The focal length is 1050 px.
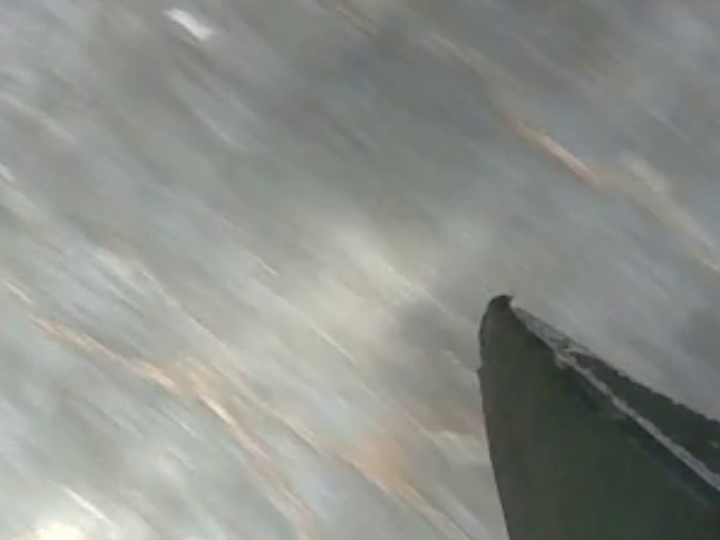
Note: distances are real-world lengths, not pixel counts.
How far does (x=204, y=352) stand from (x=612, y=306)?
0.291 feet

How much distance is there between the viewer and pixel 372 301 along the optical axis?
0.722ft

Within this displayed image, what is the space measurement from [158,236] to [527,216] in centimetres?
8.5

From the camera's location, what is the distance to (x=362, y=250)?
221 mm

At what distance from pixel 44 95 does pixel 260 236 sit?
7.1 cm

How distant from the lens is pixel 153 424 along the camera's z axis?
0.788 ft

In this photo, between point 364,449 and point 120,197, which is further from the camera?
point 120,197

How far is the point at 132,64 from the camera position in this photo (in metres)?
0.242

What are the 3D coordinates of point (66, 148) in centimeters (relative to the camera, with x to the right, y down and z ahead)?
(-7.2, -3.0, 25.0)

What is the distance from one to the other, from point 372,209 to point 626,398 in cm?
11.4

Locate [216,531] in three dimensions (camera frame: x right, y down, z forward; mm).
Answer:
(-32, 58, 234)

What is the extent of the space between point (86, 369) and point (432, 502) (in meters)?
0.089

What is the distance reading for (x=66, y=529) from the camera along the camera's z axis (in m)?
0.250

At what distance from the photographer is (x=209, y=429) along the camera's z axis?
9.24 inches

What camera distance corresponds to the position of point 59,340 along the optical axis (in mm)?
251

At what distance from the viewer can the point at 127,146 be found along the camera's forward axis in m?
0.243

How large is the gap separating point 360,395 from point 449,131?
0.057 m

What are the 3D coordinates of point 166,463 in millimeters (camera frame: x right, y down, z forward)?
(-45, 44, 239)

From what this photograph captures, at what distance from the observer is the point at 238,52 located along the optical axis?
0.759 ft
